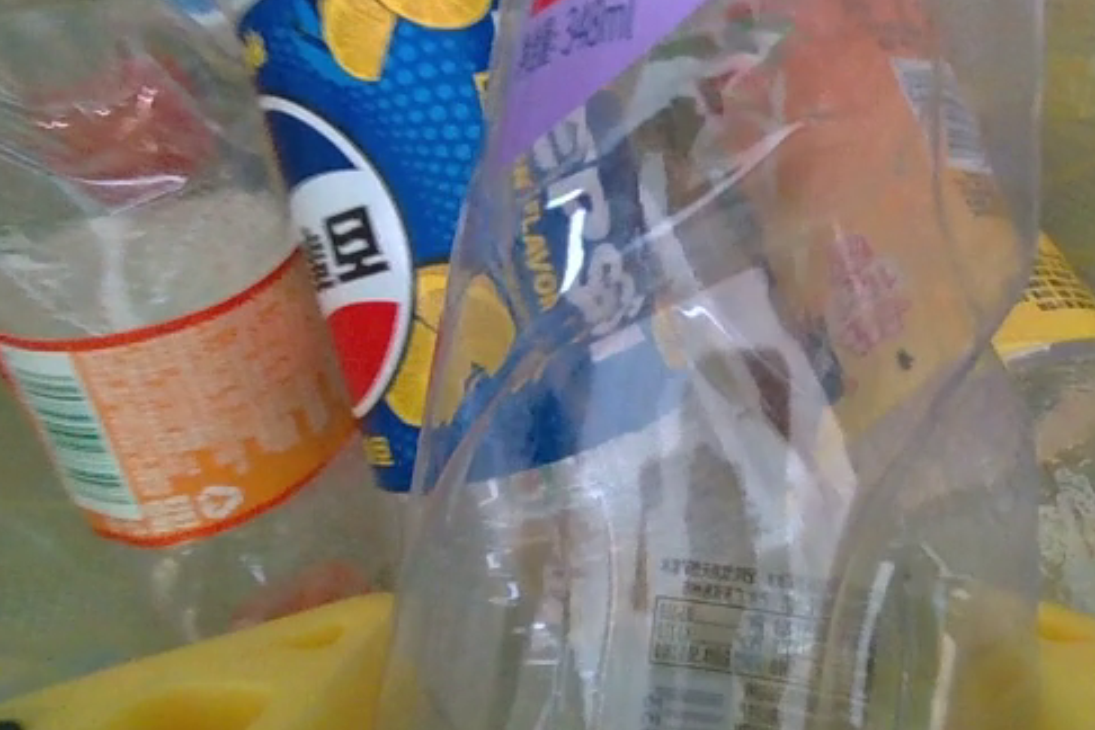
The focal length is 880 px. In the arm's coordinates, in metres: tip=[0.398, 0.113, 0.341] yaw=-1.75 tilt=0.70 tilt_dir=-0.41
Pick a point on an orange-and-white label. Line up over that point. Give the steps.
Orange-and-white label: at (140, 377)
Spot straight below the gripper: (644, 602)
Gap right in the picture ≈ -0.075 m
Gap up in the picture ≈ 0.032 m
Picture right, in the arm's axes = (cos(yaw), sin(yaw)) = (cos(-1.75), sin(-1.75)) = (-0.178, -0.984)
Picture up, in the arm's axes = (-sin(yaw), cos(yaw)) = (0.984, -0.178)
Move = gap right * picture right + gap up * picture up = -0.075 * (-0.178, -0.984) + 0.032 * (0.984, -0.178) = (0.045, 0.068) m
Target = tip + move = (0.398, 0.113) + (0.045, 0.068) = (0.443, 0.181) m
Length of the move = sqrt(0.045^2 + 0.068^2) = 0.082 m
Already lined up (within 0.02 m)? 0.082 >= 0.02, so no
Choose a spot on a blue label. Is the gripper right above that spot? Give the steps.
Blue label: at (379, 197)
Spot straight below the gripper: (644, 602)
Gap right in the picture ≈ -0.038 m
Gap up in the picture ≈ 0.056 m
Picture right, in the arm's axes = (cos(yaw), sin(yaw)) = (cos(-1.75), sin(-1.75)) = (-0.178, -0.984)
Picture up, in the arm's axes = (-sin(yaw), cos(yaw)) = (0.984, -0.178)
Move = gap right * picture right + gap up * picture up = -0.038 * (-0.178, -0.984) + 0.056 * (0.984, -0.178) = (0.062, 0.027) m
Target = tip + move = (0.398, 0.113) + (0.062, 0.027) = (0.460, 0.140) m
Length of the move = sqrt(0.062^2 + 0.027^2) = 0.068 m
Lined up (within 0.02 m)? 0.068 >= 0.02, so no
